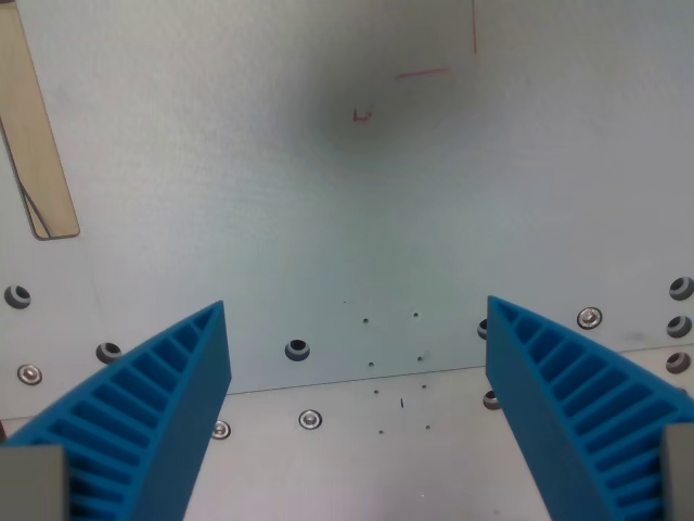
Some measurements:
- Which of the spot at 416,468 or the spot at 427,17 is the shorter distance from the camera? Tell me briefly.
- Pretty sure it's the spot at 427,17.
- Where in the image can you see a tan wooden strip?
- 33,130
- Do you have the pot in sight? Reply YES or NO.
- NO
